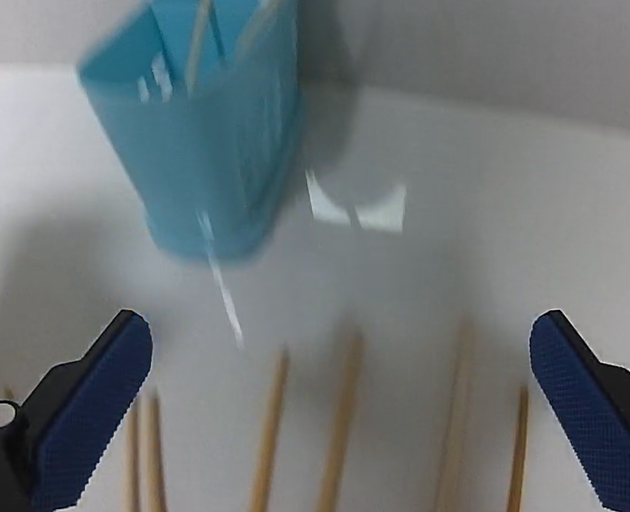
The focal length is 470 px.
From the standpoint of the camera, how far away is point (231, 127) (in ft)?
0.652

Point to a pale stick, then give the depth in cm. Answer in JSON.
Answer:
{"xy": [279, 384], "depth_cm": 23.1}

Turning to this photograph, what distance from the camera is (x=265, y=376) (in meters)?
0.234

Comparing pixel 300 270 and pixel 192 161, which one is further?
pixel 300 270

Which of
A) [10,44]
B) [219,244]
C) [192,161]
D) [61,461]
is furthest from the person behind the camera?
[10,44]

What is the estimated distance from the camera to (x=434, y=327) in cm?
24.4

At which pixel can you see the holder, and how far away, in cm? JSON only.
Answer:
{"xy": [195, 139], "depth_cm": 18.8}

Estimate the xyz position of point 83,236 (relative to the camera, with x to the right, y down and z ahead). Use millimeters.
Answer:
(-151, -8, 283)

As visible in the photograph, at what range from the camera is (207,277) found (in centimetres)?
26.5

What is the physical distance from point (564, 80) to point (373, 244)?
18.4 cm

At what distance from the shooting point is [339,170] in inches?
11.99

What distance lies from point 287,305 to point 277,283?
14mm

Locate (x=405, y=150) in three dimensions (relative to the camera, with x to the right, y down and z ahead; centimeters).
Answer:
(6.1, -7.1, 31.2)

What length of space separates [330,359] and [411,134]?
0.562 feet

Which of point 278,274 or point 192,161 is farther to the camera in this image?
point 278,274

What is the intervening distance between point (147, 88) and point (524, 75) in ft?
0.820

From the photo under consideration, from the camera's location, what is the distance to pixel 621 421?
67 millimetres

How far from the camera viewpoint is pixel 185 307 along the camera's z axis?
25.5 cm

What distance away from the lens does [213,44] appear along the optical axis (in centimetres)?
23.5
